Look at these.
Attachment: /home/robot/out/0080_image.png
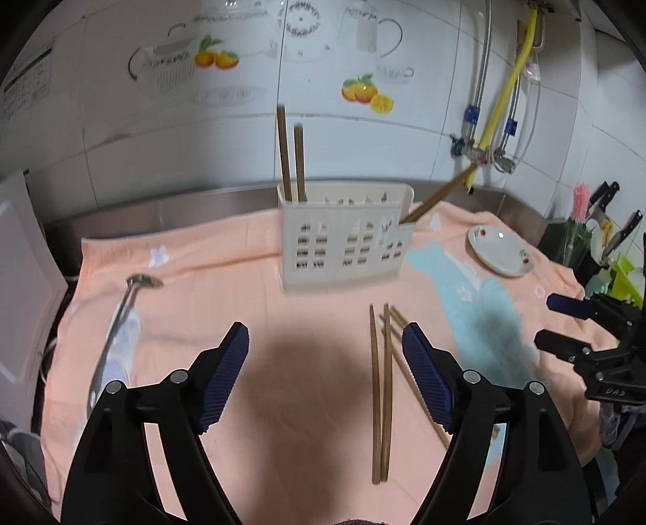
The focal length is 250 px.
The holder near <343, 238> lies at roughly 30.9cm from the camera.
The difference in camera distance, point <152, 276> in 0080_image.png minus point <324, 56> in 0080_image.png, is 4.6cm.
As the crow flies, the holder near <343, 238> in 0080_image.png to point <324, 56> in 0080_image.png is 28.1cm.
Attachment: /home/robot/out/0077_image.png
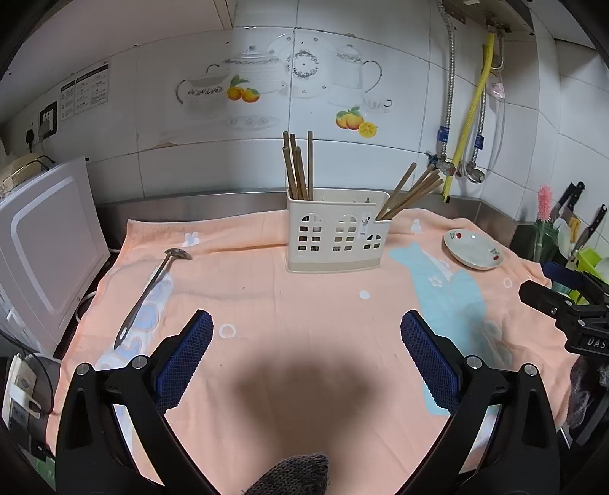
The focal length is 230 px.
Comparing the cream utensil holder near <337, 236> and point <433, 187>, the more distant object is the cream utensil holder near <337, 236>.
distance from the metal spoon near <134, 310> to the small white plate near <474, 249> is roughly 78.9cm
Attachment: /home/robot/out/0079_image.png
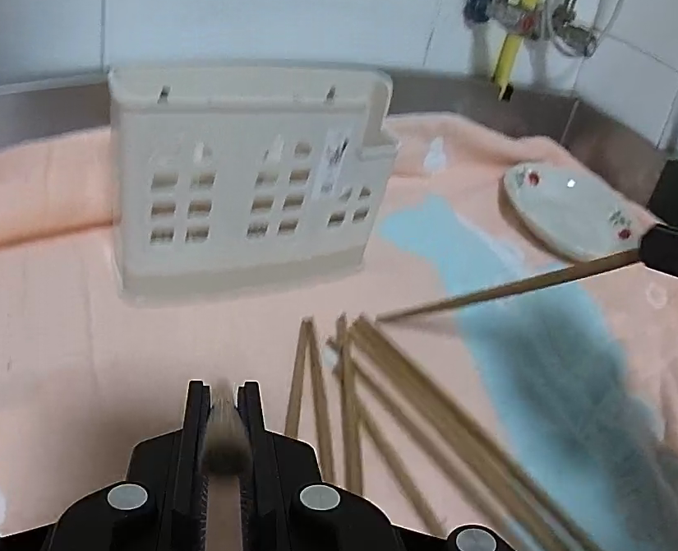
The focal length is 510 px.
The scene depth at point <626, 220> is 55.2cm.
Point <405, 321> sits 37.4cm from the camera.
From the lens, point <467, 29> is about 51.0cm away.
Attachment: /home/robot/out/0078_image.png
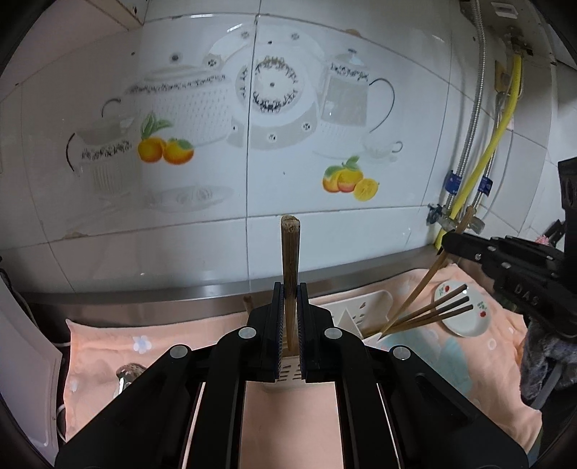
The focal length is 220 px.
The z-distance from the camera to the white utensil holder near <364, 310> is 31.4cm.
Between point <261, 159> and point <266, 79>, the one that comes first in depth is point <266, 79>.
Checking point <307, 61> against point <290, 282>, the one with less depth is point <290, 282>.
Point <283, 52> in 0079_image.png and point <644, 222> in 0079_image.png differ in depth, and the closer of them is point <283, 52> in 0079_image.png.
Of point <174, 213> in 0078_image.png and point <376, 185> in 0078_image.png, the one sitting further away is point <376, 185> in 0078_image.png.
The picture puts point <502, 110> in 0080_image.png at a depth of 36.3cm.
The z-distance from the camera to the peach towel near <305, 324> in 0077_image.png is 33.2cm.
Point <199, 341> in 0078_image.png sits 30.9cm from the camera.
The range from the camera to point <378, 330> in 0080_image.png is 31.7cm.
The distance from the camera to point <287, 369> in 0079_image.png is 30.9cm.
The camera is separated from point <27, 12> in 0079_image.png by 27.9cm.
